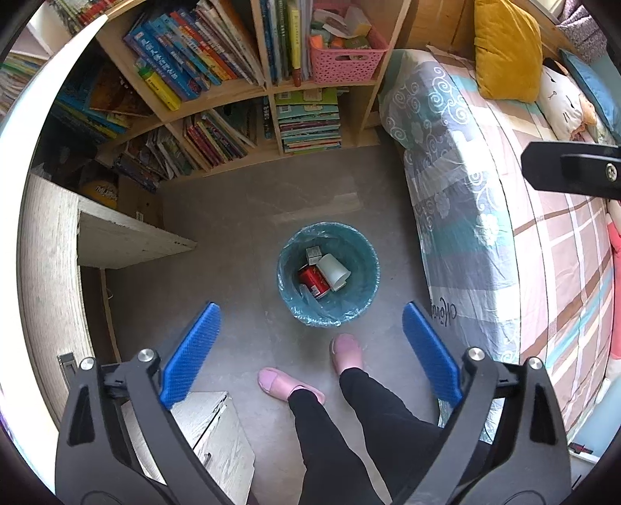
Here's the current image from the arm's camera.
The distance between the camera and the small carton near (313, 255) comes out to 74 centimetres.
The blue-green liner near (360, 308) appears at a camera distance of 55 centimetres.
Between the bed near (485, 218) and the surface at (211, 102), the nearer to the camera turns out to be the bed near (485, 218).
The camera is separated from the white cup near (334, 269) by 72 centimetres.
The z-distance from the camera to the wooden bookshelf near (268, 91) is 51 centimetres.
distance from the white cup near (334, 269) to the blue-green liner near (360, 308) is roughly 19 centimetres
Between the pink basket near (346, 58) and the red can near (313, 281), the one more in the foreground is the pink basket.
